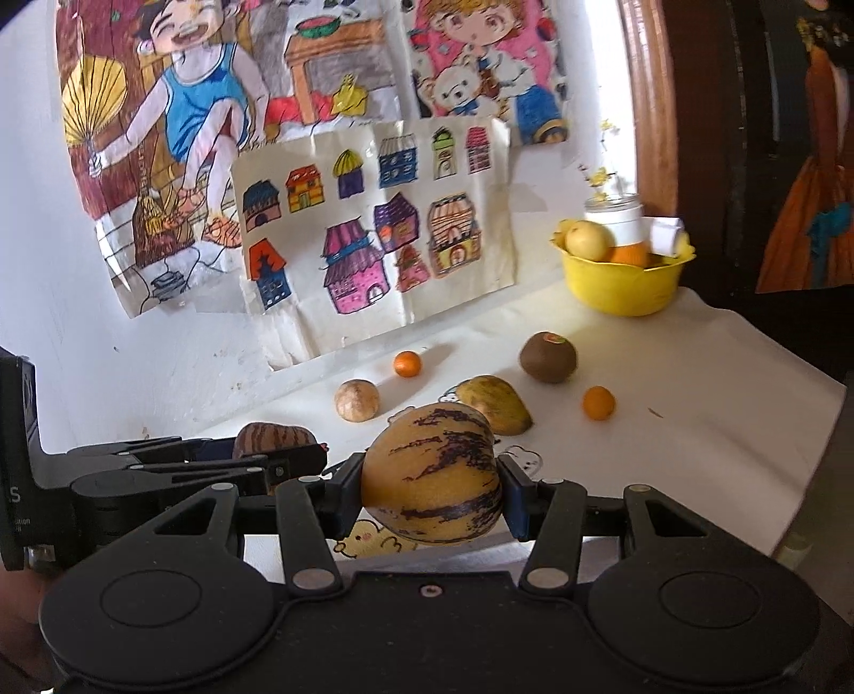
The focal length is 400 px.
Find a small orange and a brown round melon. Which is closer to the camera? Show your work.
Small orange: at (597, 403), depth ≈ 36.7 cm
Brown round melon: at (431, 485), depth ≈ 10.8 cm
Depths: 10.8 < 36.7
Answer: brown round melon
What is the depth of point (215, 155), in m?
0.325
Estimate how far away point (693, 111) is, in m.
0.427
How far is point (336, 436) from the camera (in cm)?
42.0
